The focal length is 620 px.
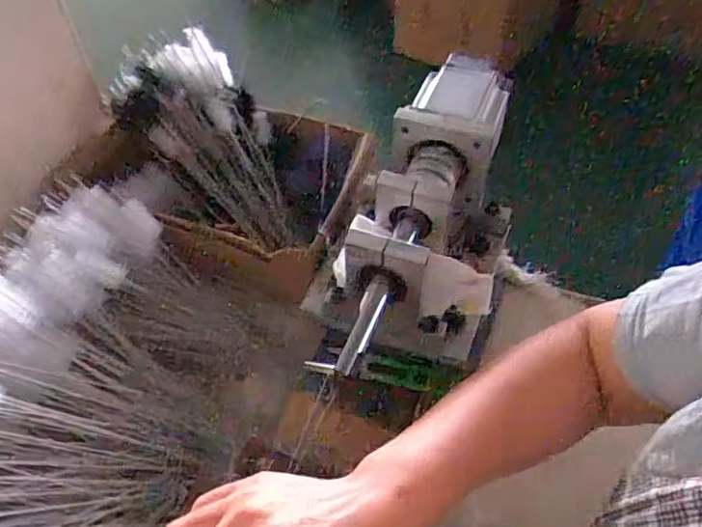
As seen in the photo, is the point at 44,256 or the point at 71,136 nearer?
the point at 44,256

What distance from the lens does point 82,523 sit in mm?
412

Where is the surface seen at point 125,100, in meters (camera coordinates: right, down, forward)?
(-0.240, -0.173, 0.661)

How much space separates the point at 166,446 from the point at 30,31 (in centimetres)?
40.2

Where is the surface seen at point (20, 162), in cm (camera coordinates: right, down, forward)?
(-32.4, -9.9, 60.9)

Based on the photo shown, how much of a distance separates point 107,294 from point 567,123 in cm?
41.0

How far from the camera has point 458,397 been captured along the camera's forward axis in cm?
37.7

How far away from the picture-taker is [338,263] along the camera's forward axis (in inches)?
20.63

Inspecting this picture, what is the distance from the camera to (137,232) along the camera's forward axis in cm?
56.1

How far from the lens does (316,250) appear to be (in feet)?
1.804

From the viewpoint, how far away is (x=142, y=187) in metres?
0.662

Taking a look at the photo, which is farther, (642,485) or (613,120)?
(613,120)

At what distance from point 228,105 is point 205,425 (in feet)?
1.105

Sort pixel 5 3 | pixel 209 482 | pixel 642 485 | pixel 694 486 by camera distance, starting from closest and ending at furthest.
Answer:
pixel 694 486 → pixel 642 485 → pixel 209 482 → pixel 5 3

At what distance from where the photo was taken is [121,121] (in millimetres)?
659

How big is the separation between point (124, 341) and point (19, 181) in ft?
0.733

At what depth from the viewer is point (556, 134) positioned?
524mm

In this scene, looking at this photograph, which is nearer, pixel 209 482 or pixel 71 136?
pixel 209 482

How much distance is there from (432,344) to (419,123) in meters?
0.189

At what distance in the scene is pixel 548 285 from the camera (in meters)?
0.620

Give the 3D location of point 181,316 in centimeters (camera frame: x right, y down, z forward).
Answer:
(-15.2, 4.7, 55.6)

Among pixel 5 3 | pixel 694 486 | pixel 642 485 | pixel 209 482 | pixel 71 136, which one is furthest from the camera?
pixel 71 136

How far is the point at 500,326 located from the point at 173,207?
36.3cm
